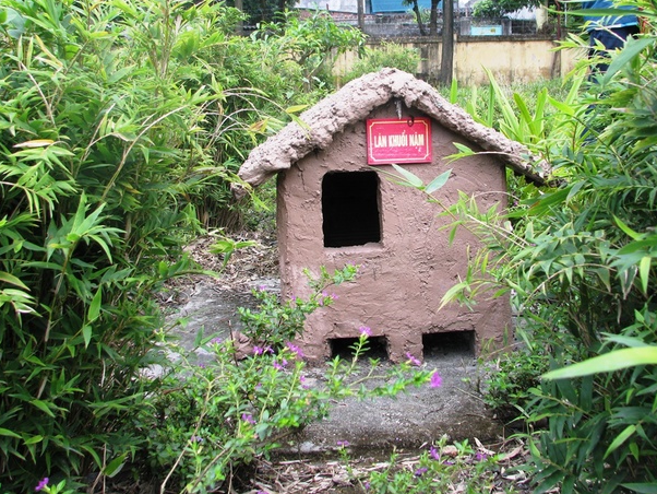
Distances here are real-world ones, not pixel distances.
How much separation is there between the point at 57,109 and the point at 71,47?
22cm

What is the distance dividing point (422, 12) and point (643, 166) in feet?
125

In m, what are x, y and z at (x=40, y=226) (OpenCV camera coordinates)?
(-0.94, -0.07, 2.24)

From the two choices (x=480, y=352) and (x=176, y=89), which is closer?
(x=176, y=89)

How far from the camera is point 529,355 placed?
11.0 ft

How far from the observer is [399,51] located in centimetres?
1776

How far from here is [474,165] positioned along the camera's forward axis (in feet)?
13.1

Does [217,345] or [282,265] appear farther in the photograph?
[282,265]

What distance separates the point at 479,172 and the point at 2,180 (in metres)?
2.70

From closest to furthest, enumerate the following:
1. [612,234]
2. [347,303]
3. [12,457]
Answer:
1. [612,234]
2. [12,457]
3. [347,303]

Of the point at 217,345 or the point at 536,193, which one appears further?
the point at 536,193

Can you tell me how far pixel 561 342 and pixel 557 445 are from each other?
348 mm

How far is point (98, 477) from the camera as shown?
2.42 metres

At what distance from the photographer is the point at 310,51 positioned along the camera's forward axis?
8891 millimetres

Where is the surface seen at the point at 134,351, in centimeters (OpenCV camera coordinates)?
(-72, 39, 255)

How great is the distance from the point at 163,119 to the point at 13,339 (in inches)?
34.9

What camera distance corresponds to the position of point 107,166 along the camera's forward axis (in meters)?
2.30

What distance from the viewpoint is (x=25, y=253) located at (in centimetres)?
218

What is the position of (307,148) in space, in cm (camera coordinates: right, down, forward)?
(-12, -54, 377)

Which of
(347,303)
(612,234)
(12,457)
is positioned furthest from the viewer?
(347,303)

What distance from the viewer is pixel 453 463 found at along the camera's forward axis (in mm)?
2905

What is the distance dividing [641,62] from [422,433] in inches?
77.5

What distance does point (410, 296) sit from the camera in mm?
4048
